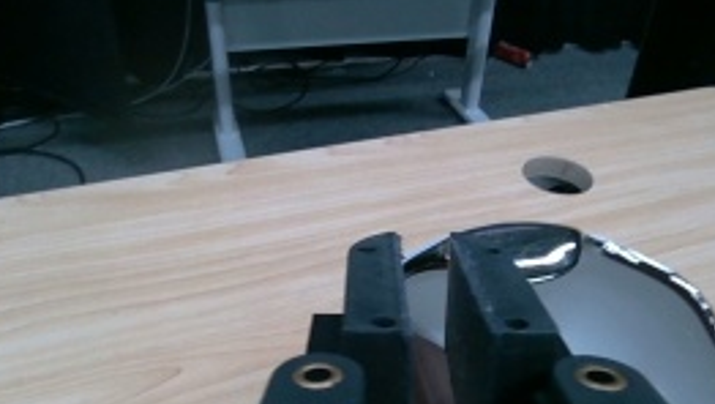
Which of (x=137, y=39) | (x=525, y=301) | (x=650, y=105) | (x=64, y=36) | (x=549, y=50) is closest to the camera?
(x=525, y=301)

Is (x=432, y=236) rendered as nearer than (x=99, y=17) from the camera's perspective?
Yes

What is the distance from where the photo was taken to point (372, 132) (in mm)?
1862

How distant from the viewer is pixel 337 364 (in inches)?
2.74

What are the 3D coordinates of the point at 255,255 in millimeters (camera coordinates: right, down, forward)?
(-59, 31, 344)

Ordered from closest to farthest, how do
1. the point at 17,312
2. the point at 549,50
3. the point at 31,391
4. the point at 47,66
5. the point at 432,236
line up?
the point at 31,391 < the point at 17,312 < the point at 432,236 < the point at 47,66 < the point at 549,50

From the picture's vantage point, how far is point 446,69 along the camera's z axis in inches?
88.91

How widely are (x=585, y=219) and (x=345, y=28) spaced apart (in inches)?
55.23

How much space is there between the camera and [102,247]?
0.346 m

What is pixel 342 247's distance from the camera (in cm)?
35.2

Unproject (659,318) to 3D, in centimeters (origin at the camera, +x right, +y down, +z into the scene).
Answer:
(9.6, 3.7, 18.5)

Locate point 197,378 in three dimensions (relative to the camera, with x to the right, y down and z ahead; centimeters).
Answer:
(-7.5, 8.2, 27.2)

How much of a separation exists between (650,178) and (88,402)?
1.261ft

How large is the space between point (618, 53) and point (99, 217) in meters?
2.565

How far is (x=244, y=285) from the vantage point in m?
0.322

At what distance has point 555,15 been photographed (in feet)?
7.619

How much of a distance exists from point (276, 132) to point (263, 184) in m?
1.463

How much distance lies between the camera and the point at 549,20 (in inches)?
91.77

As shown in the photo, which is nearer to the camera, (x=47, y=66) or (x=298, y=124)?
(x=47, y=66)

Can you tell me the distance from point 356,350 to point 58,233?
33.0cm

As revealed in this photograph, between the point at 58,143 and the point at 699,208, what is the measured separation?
1.763m

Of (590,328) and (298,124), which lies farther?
(298,124)

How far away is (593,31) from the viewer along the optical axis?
2.424m
